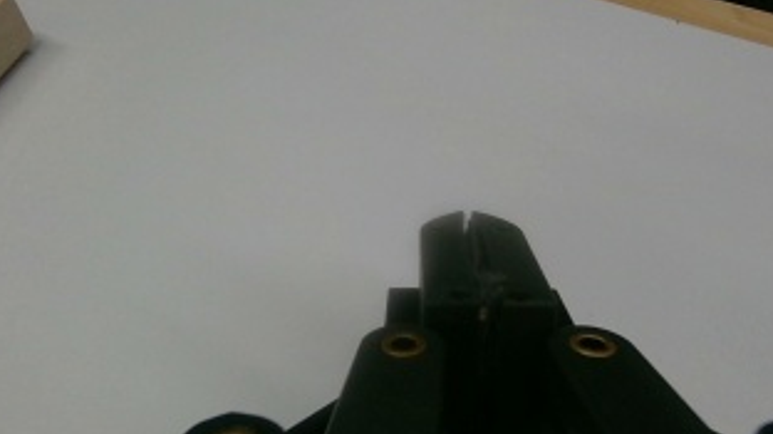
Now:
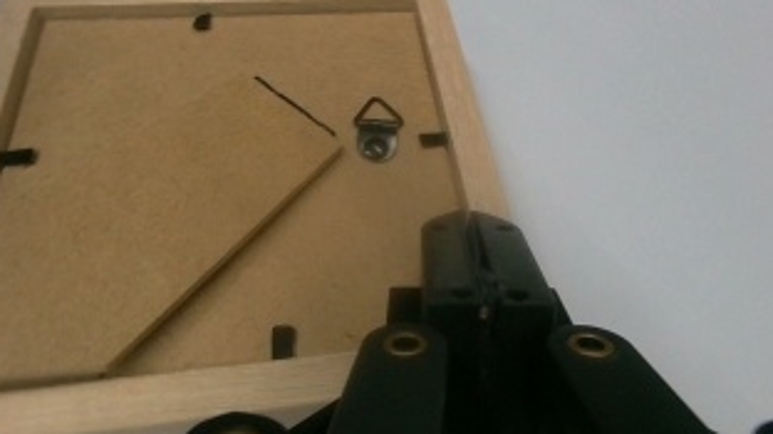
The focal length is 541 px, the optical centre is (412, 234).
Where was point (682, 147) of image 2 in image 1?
[198, 16]
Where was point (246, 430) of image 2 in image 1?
on the gripper
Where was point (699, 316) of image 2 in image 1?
[194, 72]
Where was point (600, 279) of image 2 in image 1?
[140, 72]
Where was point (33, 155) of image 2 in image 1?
out of view
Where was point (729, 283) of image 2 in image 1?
[214, 58]
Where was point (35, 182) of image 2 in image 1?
out of view
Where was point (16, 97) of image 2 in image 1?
out of view
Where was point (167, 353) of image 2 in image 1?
out of view
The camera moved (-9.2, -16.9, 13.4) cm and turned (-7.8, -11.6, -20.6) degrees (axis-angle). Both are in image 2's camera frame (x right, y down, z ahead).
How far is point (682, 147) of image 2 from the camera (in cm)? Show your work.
In image 1: (198, 16)
Lens distortion: small
Without the rotation = (198, 16) rotated by (7.8, 11.6, 20.6) degrees = (408, -107)
Shift in x = 408 - 682 = -274 px
Pixels from centre = 408 - 412 = -4 px
Depth = (focal length * move right - pixels from centre * move ahead) / shift = (541 * (-9.2) - (-4) * 13.4) / (-274) = (-4977.2 - (-53.6)) / (-274) = -4923.6 / (-274) = 18.0 cm
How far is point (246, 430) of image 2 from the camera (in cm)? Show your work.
In image 1: it moves with the camera, so can't triangulate
Depth ~ 5.9 cm
